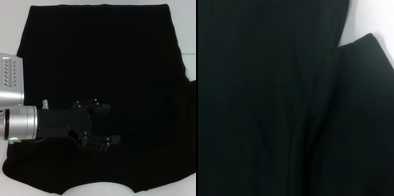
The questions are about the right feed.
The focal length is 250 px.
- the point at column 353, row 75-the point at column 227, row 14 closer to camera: point at column 353, row 75
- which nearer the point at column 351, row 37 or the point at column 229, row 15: point at column 351, row 37
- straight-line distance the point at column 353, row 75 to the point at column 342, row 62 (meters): 0.019
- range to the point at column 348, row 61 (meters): 0.254
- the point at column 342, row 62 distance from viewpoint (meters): 0.256
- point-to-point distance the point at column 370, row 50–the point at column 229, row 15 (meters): 0.217
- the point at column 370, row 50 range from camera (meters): 0.246
